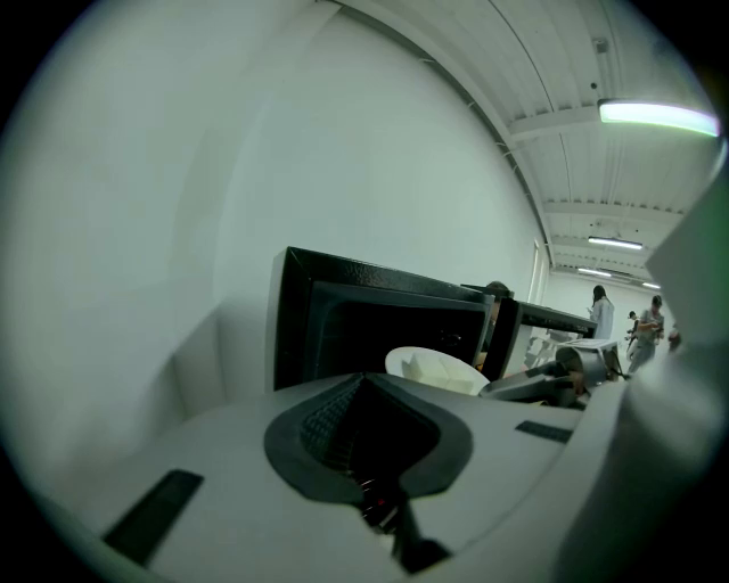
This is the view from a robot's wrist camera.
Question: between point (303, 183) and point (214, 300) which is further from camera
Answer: point (303, 183)

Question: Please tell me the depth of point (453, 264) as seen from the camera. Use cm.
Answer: about 89.2cm

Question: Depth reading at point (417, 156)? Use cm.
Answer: about 68.9cm

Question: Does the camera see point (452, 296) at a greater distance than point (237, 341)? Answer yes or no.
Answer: no

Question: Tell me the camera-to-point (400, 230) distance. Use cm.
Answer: about 70.3cm

